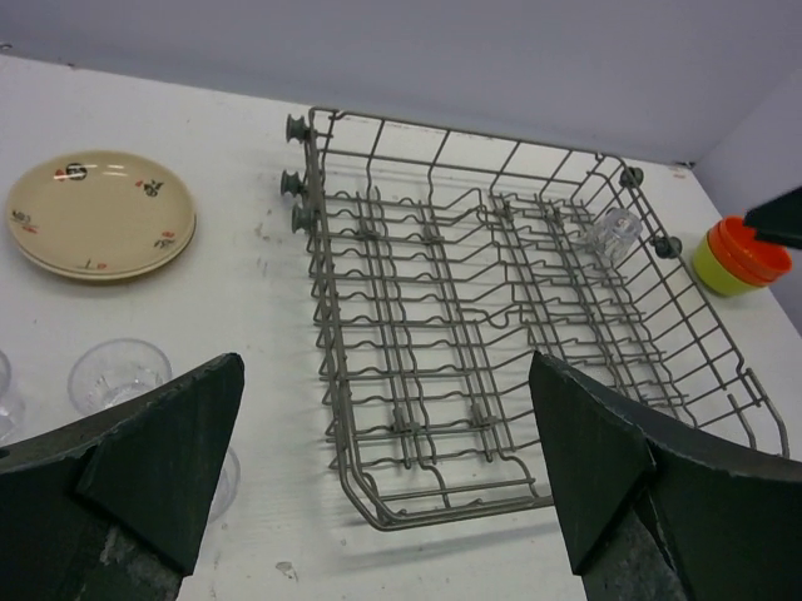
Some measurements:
> The round beige plate at column 102, row 215: nearer than 300 millimetres to the end effector's fingertips?
No
